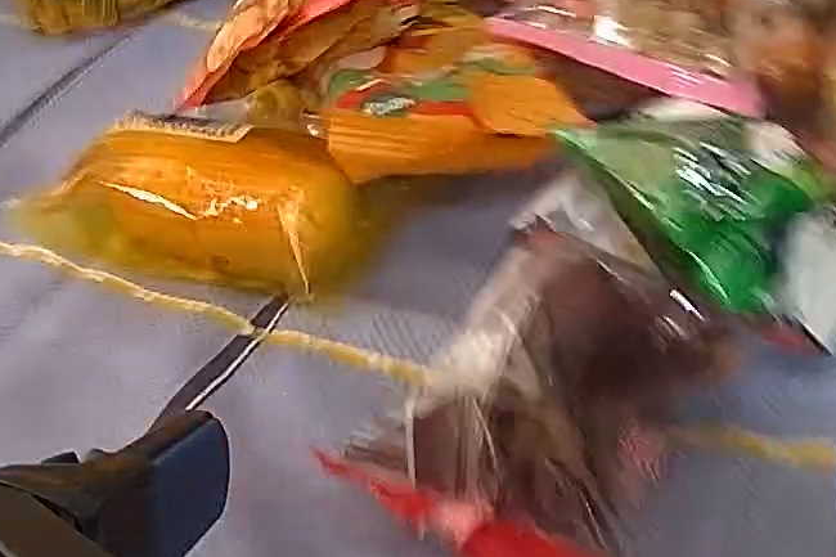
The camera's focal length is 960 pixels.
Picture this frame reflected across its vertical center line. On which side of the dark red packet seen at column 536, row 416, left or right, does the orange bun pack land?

right

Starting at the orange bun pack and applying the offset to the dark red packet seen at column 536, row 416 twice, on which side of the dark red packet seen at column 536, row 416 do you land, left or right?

right

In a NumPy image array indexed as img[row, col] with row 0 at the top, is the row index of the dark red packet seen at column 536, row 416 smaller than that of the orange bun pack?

no

